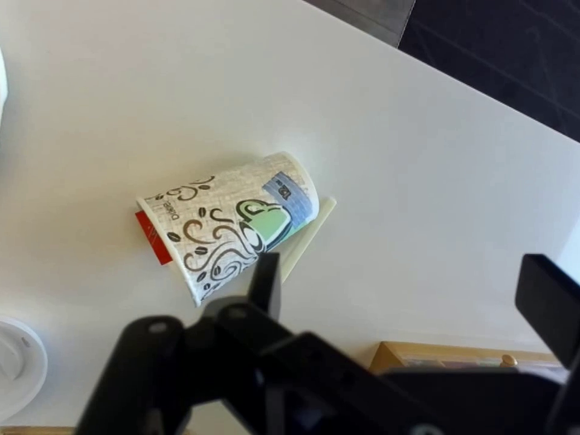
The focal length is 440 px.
<question>I'd like the distance from the camera to the surface at (386, 52). Answer in centimeters. Answer in JSON.</question>
<answer>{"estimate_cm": 37.7}</answer>
<question>How far does the surface at (525, 235) lie from the point of view of this shot (centimeters)? Answer in JSON.</question>
<answer>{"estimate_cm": 52.9}</answer>
<question>What is the depth value of the surface at (92, 279) (centimeters)? Answer in JSON.</question>
<answer>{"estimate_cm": 35.1}</answer>
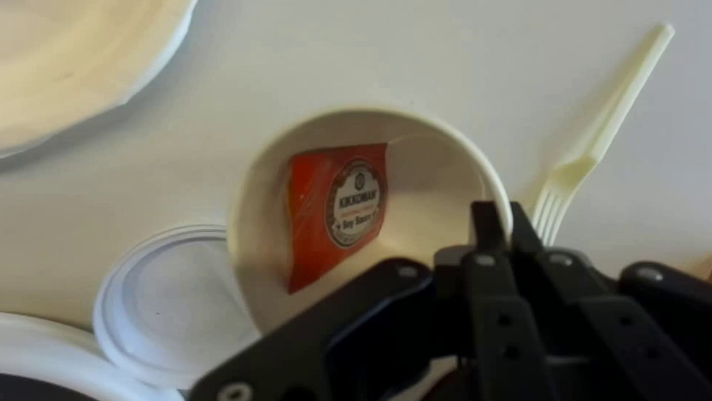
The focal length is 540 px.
<question>I'd like the distance from the camera to the surface at (1, 42). Answer in centimeters. Answer in JSON.</question>
<answer>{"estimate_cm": 22.0}</answer>
<question>How far does the pale fork near (600, 138) lie from the point of view of this shot (centimeters)? Answer in JSON.</question>
<answer>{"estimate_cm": 31.1}</answer>
<question>What is the depth value of the surface at (468, 221) (centimeters)? Answer in JSON.</question>
<answer>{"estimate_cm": 18.6}</answer>
